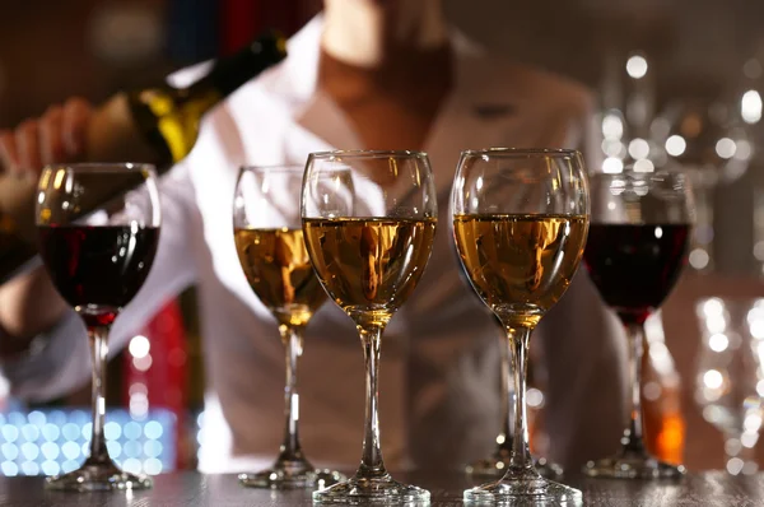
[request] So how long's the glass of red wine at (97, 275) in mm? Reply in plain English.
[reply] The physical length of the glass of red wine at (97, 275) comes to roughly 195 mm.
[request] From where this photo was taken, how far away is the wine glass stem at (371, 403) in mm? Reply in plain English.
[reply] As far as I can tell, the wine glass stem at (371, 403) is 980 mm from the camera.
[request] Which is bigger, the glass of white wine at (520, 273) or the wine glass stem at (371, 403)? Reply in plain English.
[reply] When sizing up the wine glass stem at (371, 403) and the glass of white wine at (520, 273), the larger one is the glass of white wine.
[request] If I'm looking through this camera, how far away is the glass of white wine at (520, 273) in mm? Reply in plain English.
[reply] The glass of white wine at (520, 273) lies at roughly 980 mm from the camera.
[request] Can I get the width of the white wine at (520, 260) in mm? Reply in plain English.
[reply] The white wine at (520, 260) is roughly 65 mm across.
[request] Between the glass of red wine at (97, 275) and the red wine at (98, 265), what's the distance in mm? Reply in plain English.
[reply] Between the glass of red wine at (97, 275) and the red wine at (98, 265), the distance is 6 mm.
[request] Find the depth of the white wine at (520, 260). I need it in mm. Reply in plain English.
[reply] The distance between the camera and the white wine at (520, 260) comes out to 977 mm.
